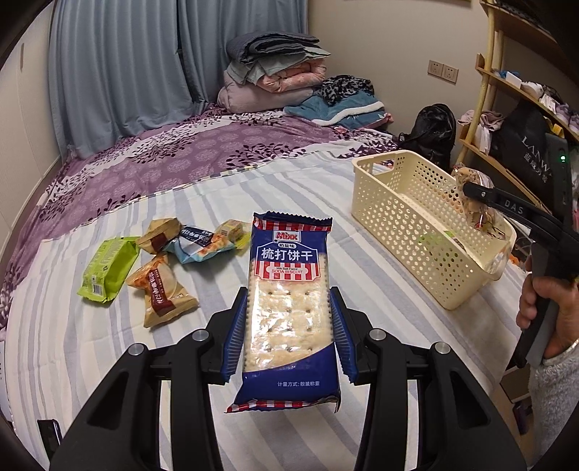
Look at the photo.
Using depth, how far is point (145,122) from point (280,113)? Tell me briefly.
Roughly 85.6 cm.
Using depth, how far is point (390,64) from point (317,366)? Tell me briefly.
Roughly 145.0 cm.
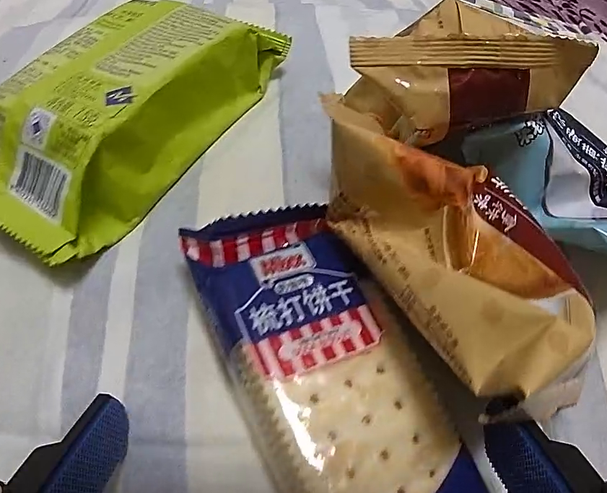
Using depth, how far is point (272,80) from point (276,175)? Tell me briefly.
Roughly 6.6 cm.
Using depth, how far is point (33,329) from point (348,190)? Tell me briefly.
Roughly 10.5 cm.
